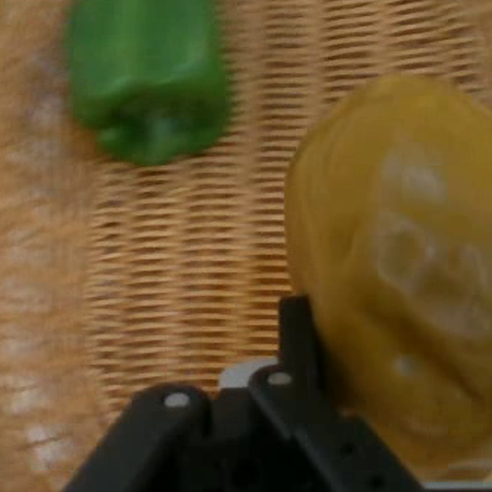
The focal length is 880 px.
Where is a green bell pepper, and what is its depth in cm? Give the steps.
Pixel: (150, 51)
Edges: (67, 65), (222, 43)
Size in pixels = √((222 - 67)² + (65 - 43)²) = 157 px
Physical size ≈ 6.1 cm
Distance = focal length · physical size / size in pixels = 880 · 6.1 / 157 = 34.2 cm
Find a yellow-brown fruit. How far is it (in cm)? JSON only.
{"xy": [420, 254], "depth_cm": 15.3}
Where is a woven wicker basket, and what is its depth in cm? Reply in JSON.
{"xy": [274, 248], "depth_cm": 37.0}
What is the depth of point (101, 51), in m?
0.340
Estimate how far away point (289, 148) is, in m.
0.382
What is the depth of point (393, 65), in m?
0.388
